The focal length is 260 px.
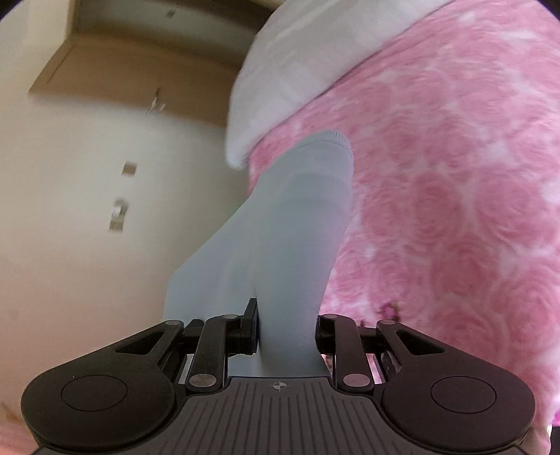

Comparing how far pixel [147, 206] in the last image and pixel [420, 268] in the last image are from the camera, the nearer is pixel [420, 268] in the last image.
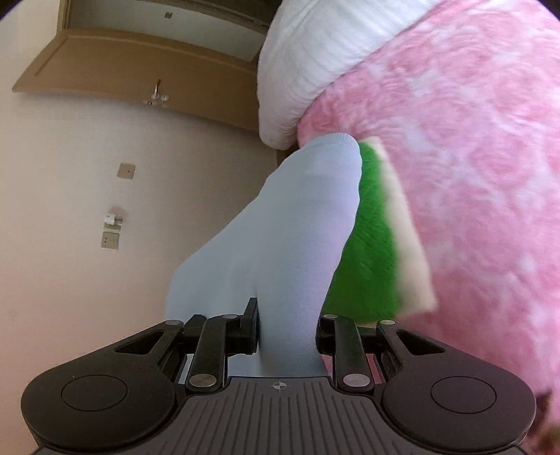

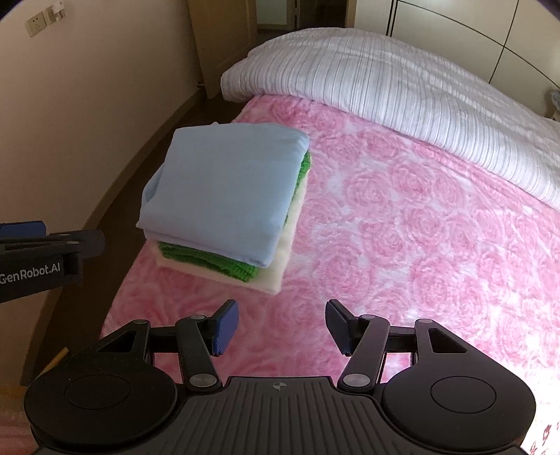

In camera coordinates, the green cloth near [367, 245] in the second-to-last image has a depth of 341 mm.
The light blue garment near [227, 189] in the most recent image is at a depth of 369 mm.
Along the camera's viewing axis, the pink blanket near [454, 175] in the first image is 352 mm out.
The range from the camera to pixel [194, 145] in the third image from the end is 1824 mm.
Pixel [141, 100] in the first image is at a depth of 1557 mm.
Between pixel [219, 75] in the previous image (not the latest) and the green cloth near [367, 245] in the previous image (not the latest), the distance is 1975 mm.
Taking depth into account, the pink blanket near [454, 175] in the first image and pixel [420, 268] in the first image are 169 mm apart.
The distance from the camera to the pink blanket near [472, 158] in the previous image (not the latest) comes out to 289 mm.
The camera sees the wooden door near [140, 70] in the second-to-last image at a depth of 1228 mm.
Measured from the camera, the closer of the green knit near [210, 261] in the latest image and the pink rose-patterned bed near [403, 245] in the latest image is the green knit.
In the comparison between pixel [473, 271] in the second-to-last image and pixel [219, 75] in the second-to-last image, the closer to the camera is pixel [473, 271] in the second-to-last image.
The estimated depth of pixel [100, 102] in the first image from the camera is 1350 mm.
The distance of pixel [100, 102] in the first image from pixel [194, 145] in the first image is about 841 mm.
